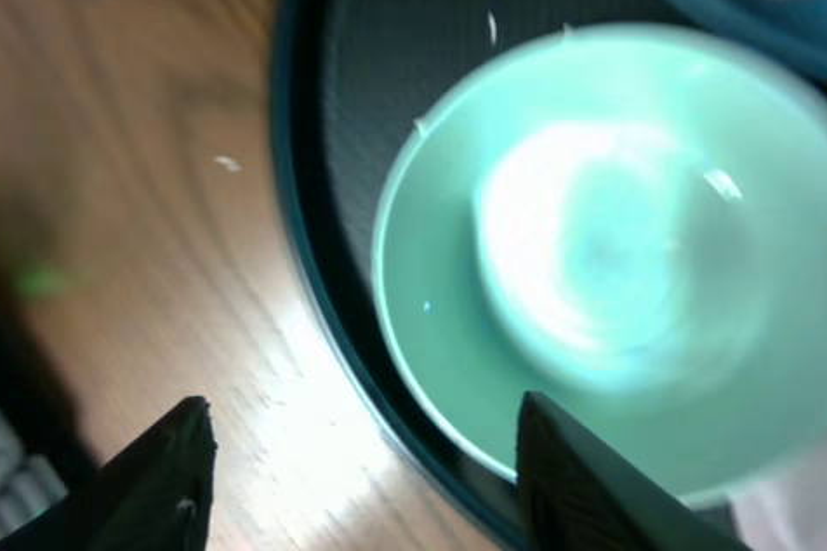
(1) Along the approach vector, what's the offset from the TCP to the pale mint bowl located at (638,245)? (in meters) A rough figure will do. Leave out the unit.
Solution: 0.10
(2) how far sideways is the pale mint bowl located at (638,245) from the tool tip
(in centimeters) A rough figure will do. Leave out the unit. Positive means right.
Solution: 9
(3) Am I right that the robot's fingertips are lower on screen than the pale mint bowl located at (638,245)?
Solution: yes
